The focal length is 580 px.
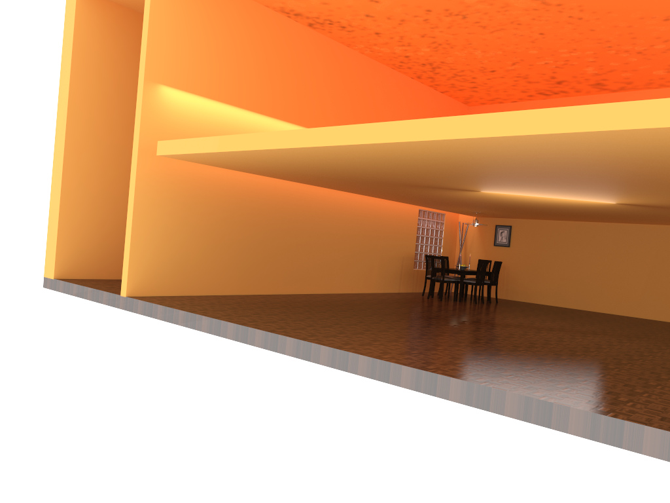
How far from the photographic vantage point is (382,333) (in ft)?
19.5

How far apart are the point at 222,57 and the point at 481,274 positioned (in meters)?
5.89

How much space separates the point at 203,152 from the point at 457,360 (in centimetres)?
341

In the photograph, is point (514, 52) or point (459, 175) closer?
point (459, 175)

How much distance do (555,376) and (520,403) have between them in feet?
2.87

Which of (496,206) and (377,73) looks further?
(377,73)

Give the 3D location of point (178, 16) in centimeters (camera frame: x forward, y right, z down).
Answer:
(734, -198, -297)

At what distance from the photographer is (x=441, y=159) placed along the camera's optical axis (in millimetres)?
5215

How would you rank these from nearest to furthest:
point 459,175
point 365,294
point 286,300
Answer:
point 459,175, point 286,300, point 365,294

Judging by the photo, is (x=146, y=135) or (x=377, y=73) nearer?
(x=146, y=135)

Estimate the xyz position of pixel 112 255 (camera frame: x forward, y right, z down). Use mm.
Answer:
(9058, -3478, 56)

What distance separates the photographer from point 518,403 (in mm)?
3823

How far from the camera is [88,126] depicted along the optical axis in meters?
8.62

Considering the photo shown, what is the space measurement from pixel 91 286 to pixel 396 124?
521cm

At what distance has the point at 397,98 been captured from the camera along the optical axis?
1099 centimetres

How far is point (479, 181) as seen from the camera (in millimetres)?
6570

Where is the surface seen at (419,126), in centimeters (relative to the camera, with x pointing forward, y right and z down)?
(443, 64, -95)

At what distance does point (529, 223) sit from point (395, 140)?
27.2 feet

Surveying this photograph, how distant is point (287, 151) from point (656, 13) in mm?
5416

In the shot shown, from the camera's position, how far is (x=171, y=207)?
7.48 m

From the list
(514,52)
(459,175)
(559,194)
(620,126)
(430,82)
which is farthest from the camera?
(430,82)

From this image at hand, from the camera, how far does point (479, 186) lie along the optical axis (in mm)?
7078

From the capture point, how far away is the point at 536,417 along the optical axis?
3.74 m
